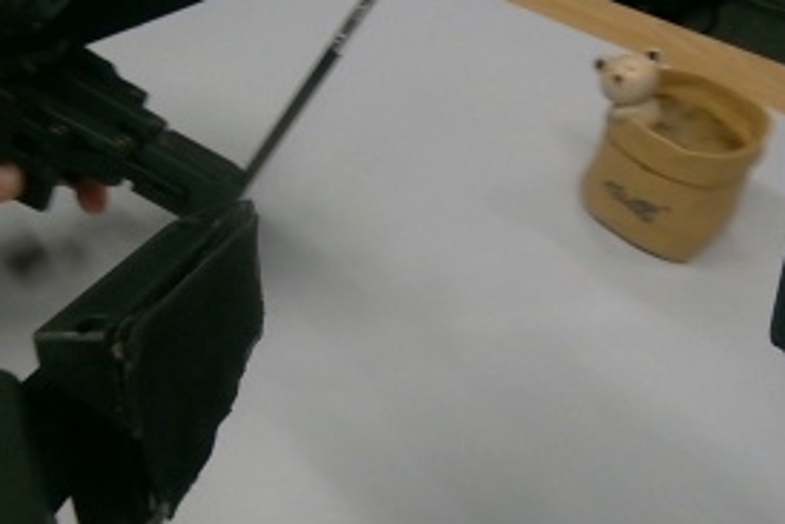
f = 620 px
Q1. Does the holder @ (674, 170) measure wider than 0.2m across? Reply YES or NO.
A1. NO.

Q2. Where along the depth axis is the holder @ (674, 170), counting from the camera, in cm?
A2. Roughly 29.5cm.

